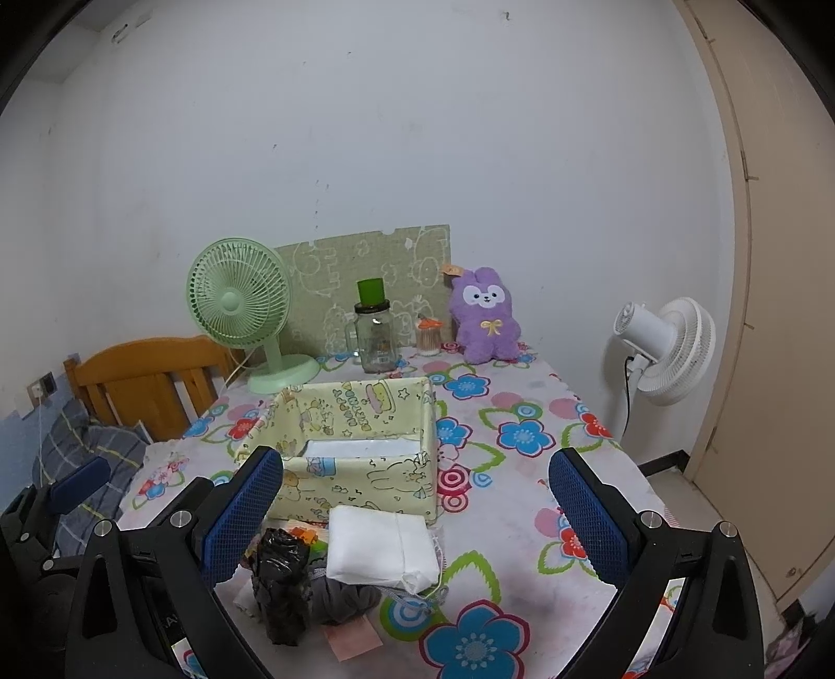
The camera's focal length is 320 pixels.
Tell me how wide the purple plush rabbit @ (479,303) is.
11.9 cm
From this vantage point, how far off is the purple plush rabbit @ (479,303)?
65.2 cm
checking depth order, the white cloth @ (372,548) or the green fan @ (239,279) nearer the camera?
The white cloth
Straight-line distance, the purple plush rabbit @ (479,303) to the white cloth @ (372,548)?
53.3 cm
